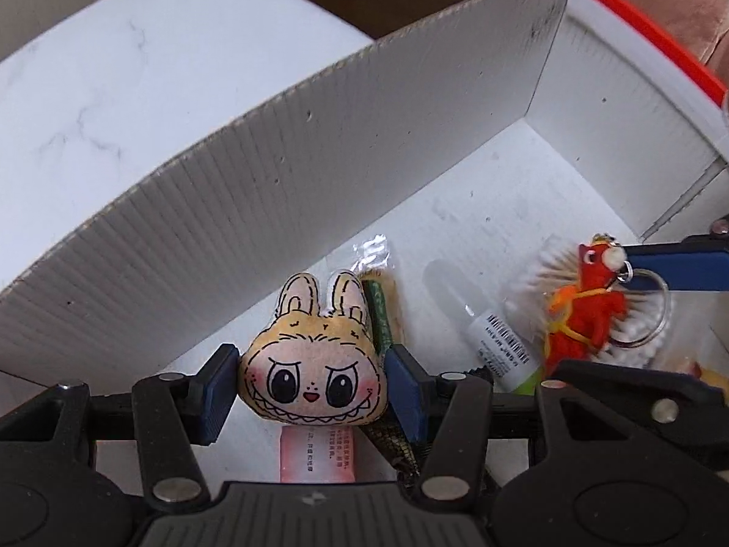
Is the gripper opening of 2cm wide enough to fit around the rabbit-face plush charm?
no
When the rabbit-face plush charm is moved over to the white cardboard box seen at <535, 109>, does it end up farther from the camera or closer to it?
farther
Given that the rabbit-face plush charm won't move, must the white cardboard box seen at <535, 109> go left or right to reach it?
left
